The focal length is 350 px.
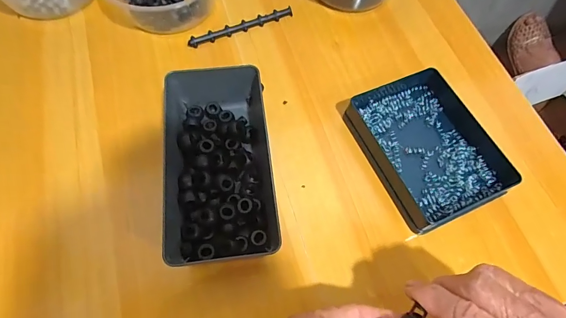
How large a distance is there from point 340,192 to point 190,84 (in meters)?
0.184

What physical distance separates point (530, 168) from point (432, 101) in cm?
11.9

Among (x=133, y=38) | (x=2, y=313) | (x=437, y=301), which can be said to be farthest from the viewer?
(x=133, y=38)

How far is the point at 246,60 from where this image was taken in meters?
0.409

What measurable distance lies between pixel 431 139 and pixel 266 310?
236mm

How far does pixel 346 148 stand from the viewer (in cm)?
36.3

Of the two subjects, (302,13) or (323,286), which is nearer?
(323,286)

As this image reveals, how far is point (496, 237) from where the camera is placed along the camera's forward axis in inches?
12.94

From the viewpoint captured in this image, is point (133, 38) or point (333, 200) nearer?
point (333, 200)

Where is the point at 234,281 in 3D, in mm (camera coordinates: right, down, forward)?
(-42, 108, 307)

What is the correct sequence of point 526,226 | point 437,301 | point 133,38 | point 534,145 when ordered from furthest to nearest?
point 133,38
point 534,145
point 526,226
point 437,301

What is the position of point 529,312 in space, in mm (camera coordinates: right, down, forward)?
(137, 85, 193)

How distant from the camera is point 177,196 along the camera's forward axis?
30.4 centimetres

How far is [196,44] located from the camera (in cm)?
41.2

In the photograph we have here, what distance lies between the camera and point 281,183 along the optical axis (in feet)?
1.126

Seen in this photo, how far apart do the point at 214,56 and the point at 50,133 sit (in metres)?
0.192

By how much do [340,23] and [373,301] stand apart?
323mm

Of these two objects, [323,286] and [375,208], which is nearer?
[323,286]

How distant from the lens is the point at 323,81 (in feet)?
1.312

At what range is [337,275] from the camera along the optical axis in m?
0.308

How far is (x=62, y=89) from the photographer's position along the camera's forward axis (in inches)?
15.15

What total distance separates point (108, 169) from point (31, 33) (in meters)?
0.222

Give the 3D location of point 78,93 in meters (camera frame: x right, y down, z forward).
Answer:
(-0.225, -0.072, 0.382)
